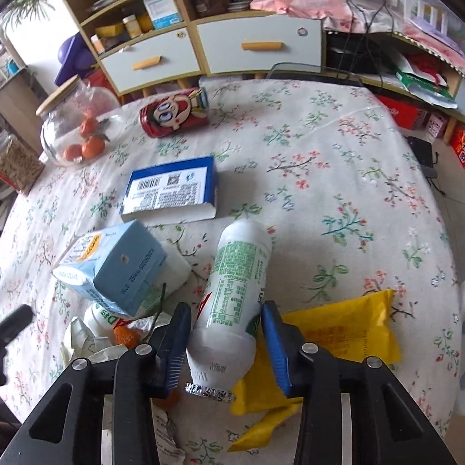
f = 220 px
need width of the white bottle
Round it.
3 cm
